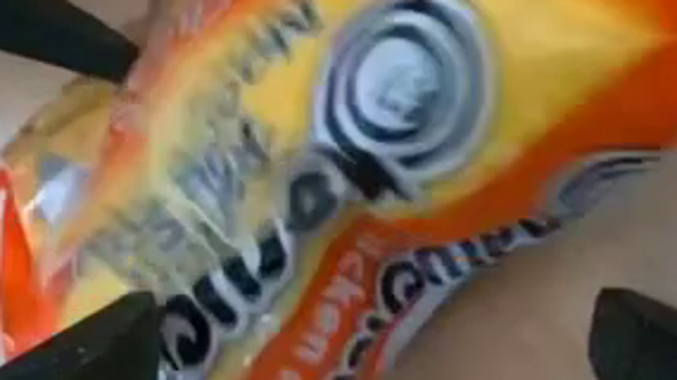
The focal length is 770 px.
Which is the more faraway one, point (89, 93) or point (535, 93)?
Point (89, 93)
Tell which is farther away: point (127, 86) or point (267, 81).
Point (127, 86)
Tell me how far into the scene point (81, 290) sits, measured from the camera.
~0.126 m
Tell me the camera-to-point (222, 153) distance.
~0.109 m
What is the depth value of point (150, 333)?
~0.085 m
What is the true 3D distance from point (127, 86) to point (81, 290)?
~0.038 m
